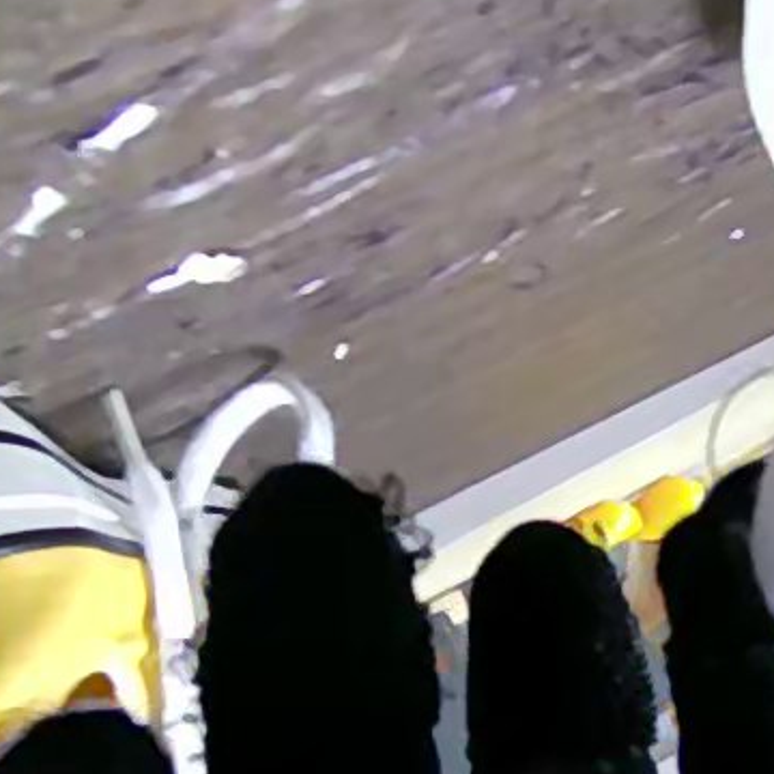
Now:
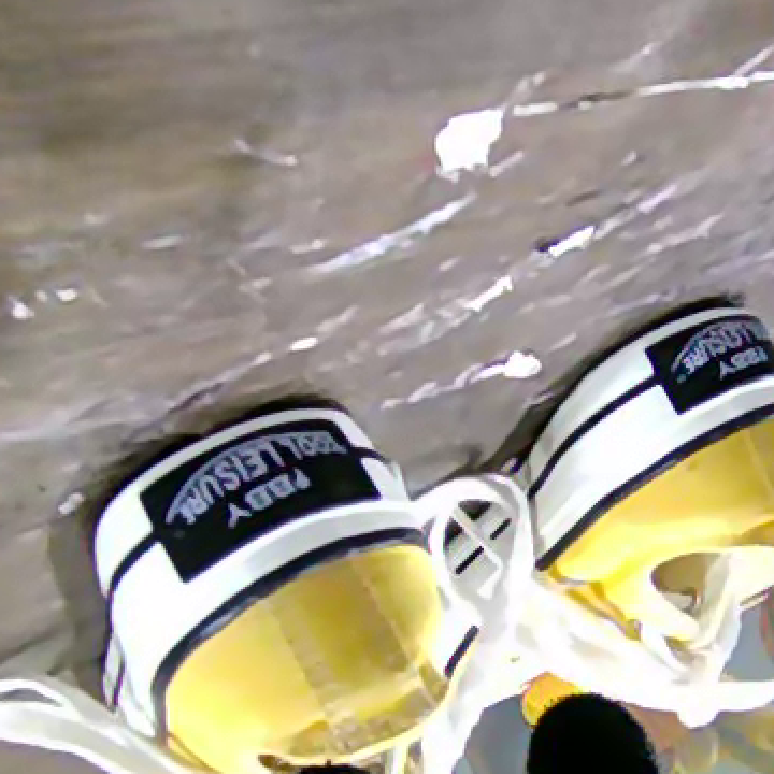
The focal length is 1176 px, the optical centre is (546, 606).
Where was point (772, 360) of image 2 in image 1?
moved
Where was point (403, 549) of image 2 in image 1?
out of view
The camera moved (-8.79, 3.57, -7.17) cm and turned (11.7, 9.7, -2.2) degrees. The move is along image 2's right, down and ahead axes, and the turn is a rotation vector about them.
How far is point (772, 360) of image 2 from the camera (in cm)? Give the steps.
Match in image 1: it moved, so can't triangulate
Depth ≈ 30.3 cm
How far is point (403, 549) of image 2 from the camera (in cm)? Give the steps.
Match in image 1: out of view, so can't triangulate
Depth ≈ 23.5 cm
